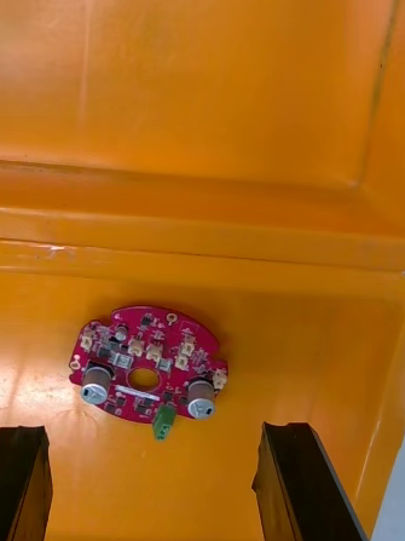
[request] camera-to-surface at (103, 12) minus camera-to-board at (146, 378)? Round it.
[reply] Approx. -0.08 meters.
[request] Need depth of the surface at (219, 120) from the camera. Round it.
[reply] Approx. 0.25 meters.
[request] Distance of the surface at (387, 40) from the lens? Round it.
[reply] Approx. 0.24 meters.
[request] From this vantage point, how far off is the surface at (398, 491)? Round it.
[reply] Approx. 0.36 meters.
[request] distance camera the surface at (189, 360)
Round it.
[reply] Approx. 0.29 meters.
